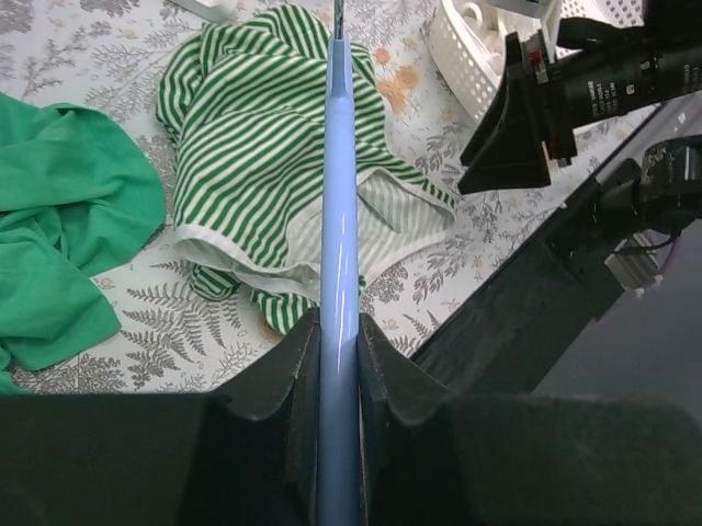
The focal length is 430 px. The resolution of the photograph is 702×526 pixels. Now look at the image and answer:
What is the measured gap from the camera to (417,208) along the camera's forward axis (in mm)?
455

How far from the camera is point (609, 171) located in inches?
22.69

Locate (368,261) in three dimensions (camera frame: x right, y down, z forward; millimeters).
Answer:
(27, -6, 453)

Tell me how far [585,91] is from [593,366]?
1.100 ft

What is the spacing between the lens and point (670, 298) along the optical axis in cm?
55.6

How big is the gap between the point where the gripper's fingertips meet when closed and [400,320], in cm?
31.0

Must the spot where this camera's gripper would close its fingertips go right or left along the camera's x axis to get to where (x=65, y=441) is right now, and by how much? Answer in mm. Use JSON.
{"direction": "left", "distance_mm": 19}

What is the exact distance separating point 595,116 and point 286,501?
1.161ft

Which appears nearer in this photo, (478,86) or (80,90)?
(80,90)

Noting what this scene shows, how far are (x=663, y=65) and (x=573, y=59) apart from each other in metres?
0.056

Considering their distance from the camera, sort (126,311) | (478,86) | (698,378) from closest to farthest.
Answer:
(126,311) → (478,86) → (698,378)

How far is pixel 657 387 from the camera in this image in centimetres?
52.1

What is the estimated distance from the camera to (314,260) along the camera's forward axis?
41.7 centimetres

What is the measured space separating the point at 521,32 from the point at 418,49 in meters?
0.119

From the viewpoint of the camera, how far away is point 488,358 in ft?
1.538

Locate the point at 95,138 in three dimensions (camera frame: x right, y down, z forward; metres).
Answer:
(-0.232, -0.121, 0.400)

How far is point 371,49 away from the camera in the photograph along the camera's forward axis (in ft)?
1.679

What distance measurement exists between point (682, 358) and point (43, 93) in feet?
2.567

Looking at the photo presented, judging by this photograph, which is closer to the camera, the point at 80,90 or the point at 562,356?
the point at 80,90

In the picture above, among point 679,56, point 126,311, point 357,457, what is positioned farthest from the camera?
point 126,311

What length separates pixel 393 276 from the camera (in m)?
0.459

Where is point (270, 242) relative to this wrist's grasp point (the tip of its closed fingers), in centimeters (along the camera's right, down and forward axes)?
(-6.2, -3.9, 23.2)

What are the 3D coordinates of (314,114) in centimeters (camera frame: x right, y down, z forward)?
(-2.9, -15.5, 43.5)

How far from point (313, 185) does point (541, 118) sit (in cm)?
20.8

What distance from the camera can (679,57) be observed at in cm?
27.9

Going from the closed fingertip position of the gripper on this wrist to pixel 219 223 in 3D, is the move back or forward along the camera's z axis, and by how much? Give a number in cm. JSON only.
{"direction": "forward", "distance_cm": 18.7}

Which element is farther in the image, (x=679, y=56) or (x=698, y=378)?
(x=698, y=378)
